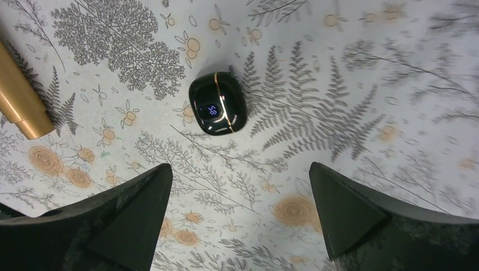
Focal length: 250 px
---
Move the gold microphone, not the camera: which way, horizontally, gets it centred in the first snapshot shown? right
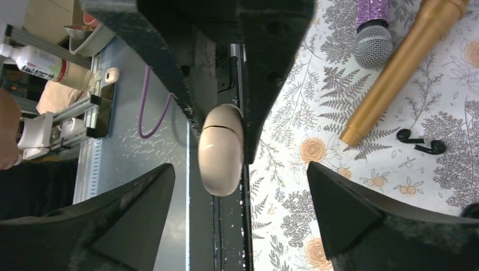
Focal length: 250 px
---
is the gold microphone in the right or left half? right
